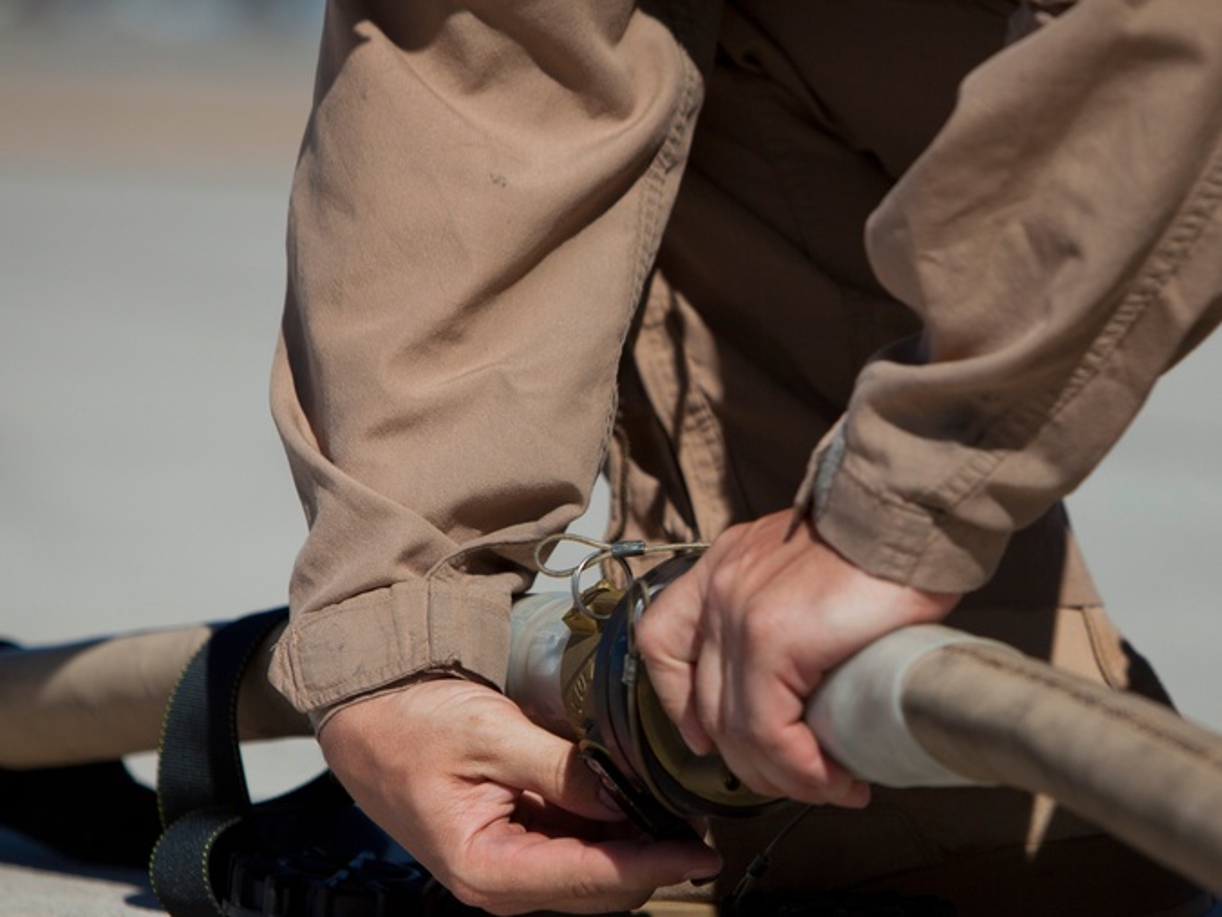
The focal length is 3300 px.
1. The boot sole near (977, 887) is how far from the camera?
142.6 cm
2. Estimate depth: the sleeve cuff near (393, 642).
130.0 cm
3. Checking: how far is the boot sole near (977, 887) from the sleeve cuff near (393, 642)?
28.6 cm
